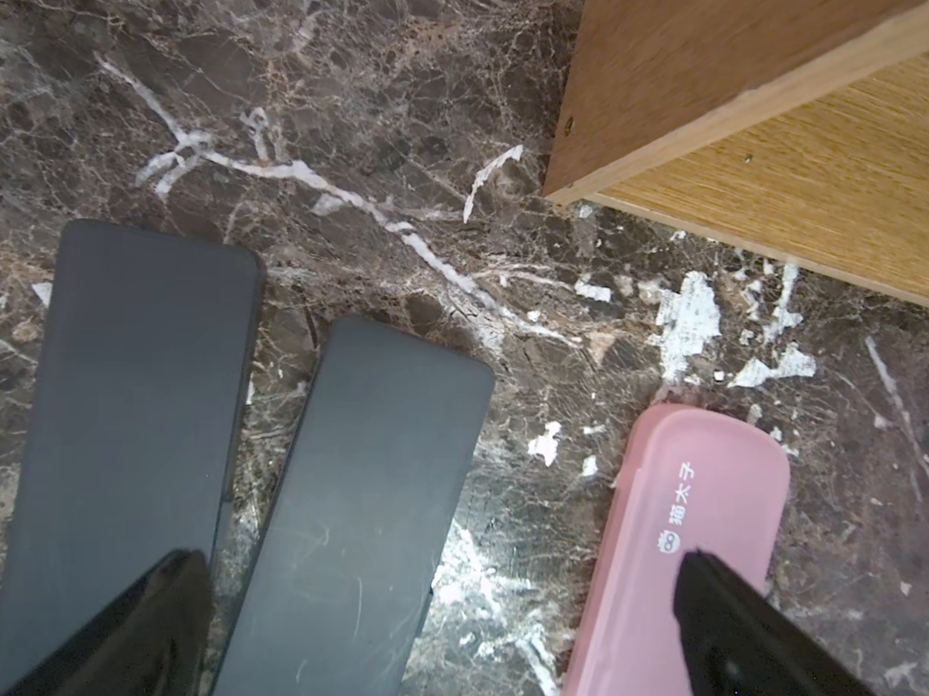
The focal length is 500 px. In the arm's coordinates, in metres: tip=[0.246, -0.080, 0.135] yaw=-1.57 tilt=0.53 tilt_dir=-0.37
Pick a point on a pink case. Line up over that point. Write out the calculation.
Pink case: pixel (701, 456)
Going straight down, the gripper lands at: (388, 443)
Error right in the picture ≈ 0.138 m
Error up in the picture ≈ -0.014 m
Picture right, in the arm's axes = (cos(yaw), sin(yaw)) = (cos(-1.57), sin(-1.57)) = (0.001, -1.000)
Picture up, in the arm's axes = (-sin(yaw), cos(yaw)) = (1.000, 0.001)
Move = error right * picture right + error up * picture up = 0.138 * (0.001, -1.000) + (-0.014) * (1.000, 0.001) = (-0.014, -0.138) m
Target = tip + move = (0.246, -0.080) + (-0.014, -0.138) = (0.232, -0.218) m
Length of the move = sqrt((-0.014)^2 + (-0.138)^2) = 0.139 m
Lined up before moving (within 0.02 m)? 0.139 >= 0.02, so no
